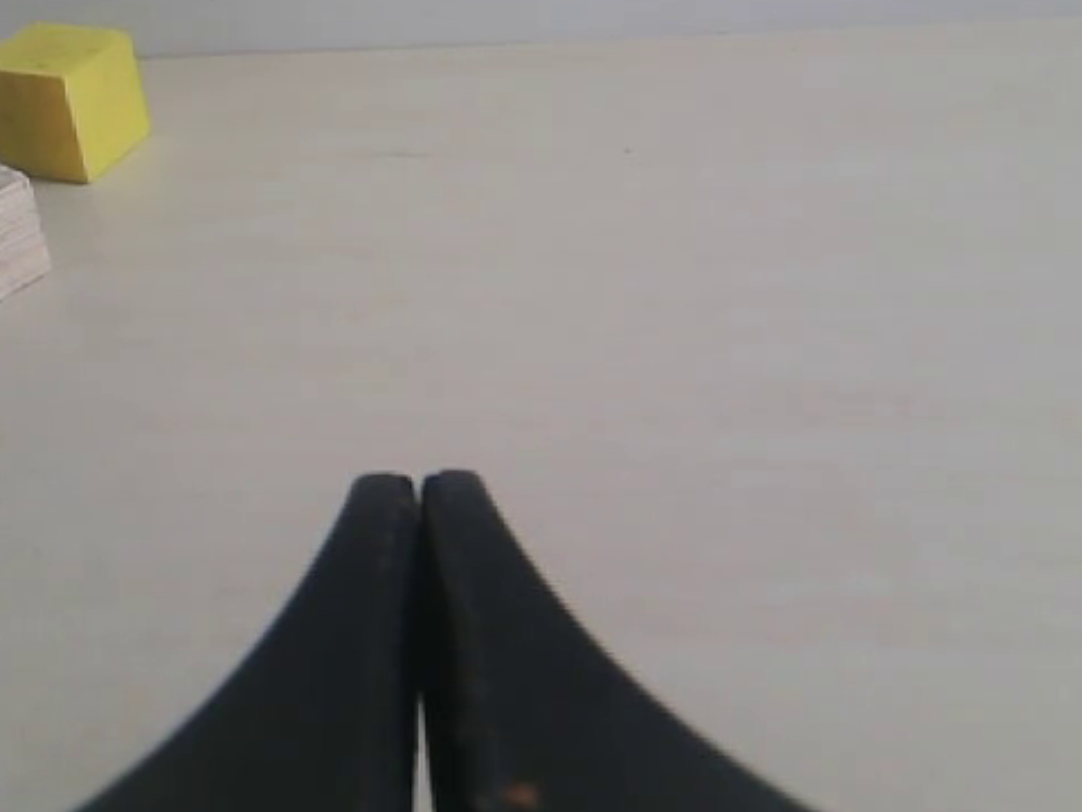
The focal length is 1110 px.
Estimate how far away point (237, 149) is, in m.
0.591
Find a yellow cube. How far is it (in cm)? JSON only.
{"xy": [59, 100], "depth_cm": 54.5}
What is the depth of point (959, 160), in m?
0.534
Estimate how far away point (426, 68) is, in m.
0.662
